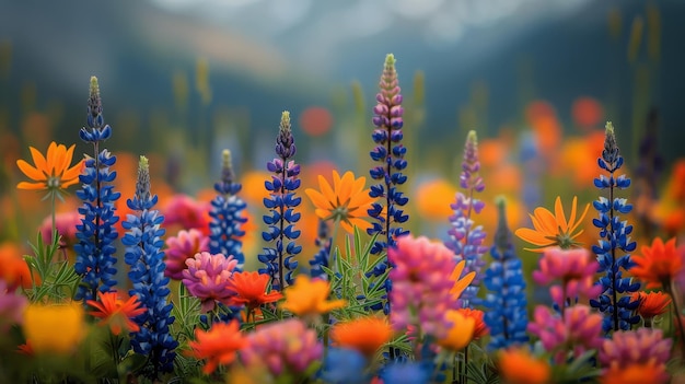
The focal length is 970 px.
the spot at pixel 420,268/the orange poppy flower at pixel 553,228 farther from lens: orange poppy flower at pixel 553,228
the spot at pixel 132,244 camera range (cm): 81.6
depth to the blue lupine flower spike at pixel 95,208 (cm): 83.2
